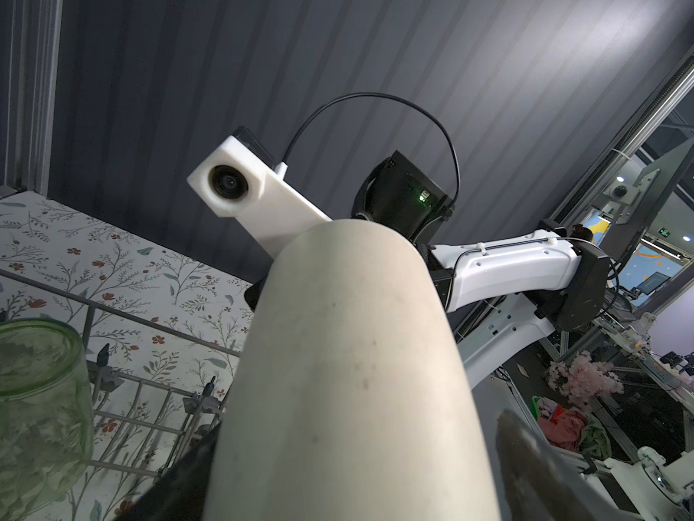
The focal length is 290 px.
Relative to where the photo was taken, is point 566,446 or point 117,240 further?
point 566,446

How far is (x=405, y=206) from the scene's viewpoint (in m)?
0.232

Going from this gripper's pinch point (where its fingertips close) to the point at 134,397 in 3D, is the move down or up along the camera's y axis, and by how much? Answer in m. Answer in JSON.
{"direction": "down", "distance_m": 0.115}

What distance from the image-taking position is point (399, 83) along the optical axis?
0.536m

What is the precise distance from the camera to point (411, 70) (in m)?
0.527

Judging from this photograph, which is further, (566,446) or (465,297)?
(566,446)

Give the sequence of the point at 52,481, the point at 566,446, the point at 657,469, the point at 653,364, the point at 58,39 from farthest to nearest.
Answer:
the point at 653,364, the point at 566,446, the point at 657,469, the point at 58,39, the point at 52,481

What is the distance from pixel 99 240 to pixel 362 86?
545 millimetres

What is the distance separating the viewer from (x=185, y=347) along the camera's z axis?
18.96 inches

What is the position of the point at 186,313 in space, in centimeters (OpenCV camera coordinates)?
(-27.7, 8.7, 53.2)

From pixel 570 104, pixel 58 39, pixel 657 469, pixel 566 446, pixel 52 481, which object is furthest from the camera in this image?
pixel 566 446

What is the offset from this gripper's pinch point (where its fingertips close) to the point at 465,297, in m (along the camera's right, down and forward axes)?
(0.120, -0.013, 0.209)

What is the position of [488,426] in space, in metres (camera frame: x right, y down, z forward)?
(0.348, 0.380, 0.690)

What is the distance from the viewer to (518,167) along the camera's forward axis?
0.613 meters

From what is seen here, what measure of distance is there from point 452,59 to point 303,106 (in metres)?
0.285

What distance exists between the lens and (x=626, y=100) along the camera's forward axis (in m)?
0.554

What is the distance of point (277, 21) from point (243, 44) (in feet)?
0.222

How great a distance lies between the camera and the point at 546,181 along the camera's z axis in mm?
628

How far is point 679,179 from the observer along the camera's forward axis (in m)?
0.457

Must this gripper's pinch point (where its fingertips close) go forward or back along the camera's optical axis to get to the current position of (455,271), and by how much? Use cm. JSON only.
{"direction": "forward", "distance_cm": 19.9}

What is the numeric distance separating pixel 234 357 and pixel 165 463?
6.60 inches

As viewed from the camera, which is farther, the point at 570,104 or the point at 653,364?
the point at 653,364

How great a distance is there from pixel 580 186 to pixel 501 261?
1.679 feet

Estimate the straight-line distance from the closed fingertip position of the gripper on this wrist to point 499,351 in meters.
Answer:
0.377

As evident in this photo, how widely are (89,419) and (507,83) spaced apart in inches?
29.26

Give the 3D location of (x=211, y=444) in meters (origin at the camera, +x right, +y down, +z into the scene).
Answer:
(-0.036, 0.047, 0.082)

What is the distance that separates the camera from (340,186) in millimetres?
623
